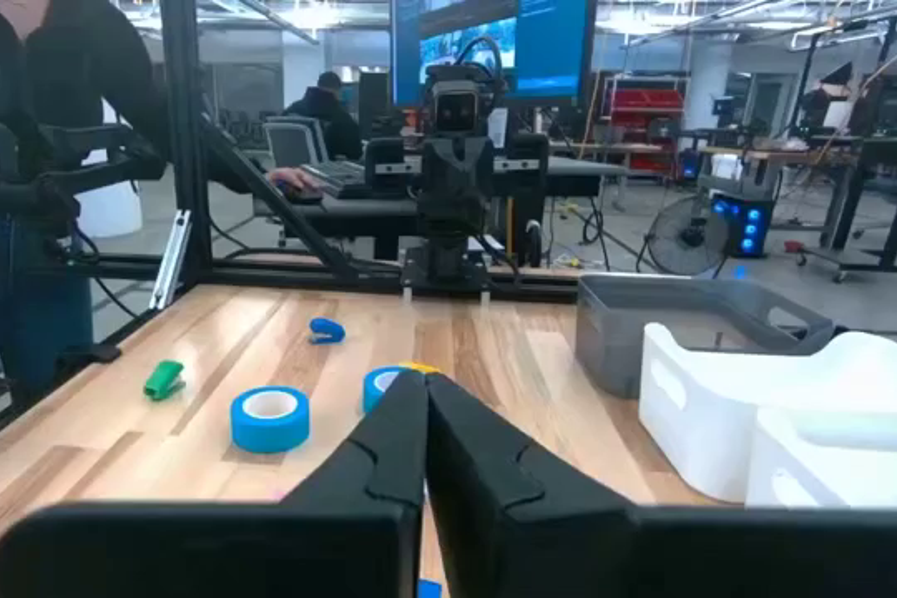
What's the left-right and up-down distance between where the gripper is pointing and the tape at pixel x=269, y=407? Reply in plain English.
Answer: Move 0.095 m left and 0.178 m down.
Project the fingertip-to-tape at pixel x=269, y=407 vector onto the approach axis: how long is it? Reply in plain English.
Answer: It's 0.281 m.
